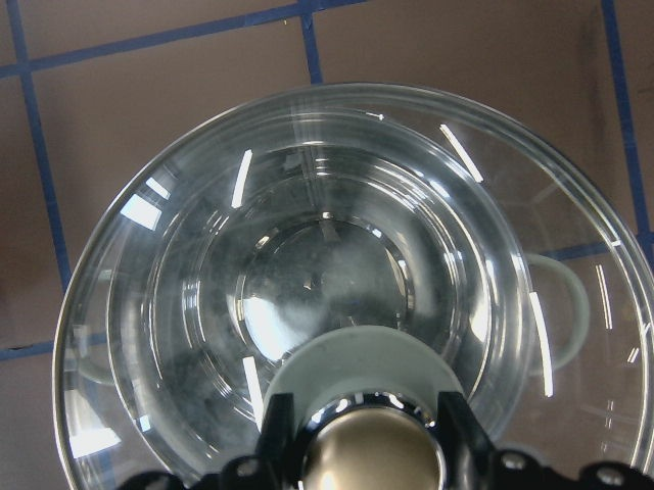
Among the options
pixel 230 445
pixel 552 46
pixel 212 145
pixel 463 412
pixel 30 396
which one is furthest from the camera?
pixel 30 396

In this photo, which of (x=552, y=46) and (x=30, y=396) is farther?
(x=30, y=396)

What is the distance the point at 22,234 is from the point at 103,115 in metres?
0.123

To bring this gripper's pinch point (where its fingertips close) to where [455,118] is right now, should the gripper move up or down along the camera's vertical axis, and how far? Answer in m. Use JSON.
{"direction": "up", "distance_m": 0.114}

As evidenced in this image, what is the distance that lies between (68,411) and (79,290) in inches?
2.03

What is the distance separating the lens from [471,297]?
281mm

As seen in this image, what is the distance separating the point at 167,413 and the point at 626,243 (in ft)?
0.752

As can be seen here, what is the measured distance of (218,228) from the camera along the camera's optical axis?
10.38 inches

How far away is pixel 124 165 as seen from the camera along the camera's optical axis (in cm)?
39.5

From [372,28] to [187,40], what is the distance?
0.500 feet

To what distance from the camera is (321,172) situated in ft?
0.843

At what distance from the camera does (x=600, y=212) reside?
18.9cm

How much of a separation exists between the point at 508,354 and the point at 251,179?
0.573ft

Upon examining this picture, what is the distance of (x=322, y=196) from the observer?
27.8 centimetres

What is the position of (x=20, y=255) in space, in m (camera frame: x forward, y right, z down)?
(0.401, -0.266, 0.012)

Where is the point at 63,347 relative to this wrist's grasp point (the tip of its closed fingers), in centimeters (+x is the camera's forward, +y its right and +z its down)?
(3.7, -12.3, -1.6)

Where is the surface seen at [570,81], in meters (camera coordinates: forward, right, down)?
(0.379, 0.191, -0.130)

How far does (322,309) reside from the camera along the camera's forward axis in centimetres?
30.4

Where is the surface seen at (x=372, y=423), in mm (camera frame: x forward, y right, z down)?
(134, 11, 51)

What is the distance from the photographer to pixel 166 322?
25.4 centimetres

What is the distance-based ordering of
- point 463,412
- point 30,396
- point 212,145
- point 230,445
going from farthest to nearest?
point 30,396, point 230,445, point 212,145, point 463,412

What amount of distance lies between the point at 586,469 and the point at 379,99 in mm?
157

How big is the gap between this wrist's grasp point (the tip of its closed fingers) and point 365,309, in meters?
0.147

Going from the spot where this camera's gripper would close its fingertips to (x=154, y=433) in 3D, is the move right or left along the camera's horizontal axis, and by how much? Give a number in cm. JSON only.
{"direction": "left", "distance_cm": 10.0}

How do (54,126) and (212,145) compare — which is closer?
(212,145)

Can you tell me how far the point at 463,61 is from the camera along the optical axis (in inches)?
15.03

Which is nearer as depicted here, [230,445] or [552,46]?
[230,445]
